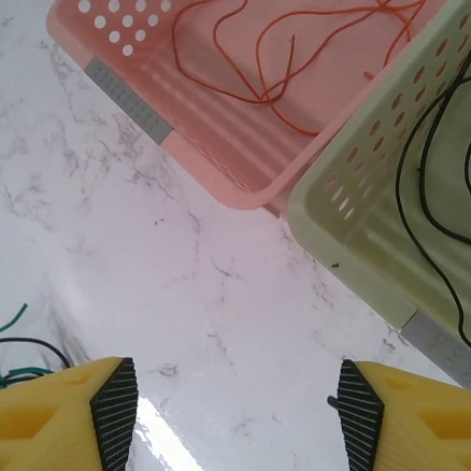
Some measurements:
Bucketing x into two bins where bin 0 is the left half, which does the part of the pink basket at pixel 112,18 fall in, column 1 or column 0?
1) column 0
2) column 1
1)
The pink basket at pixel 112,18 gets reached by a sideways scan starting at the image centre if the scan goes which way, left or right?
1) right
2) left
2)
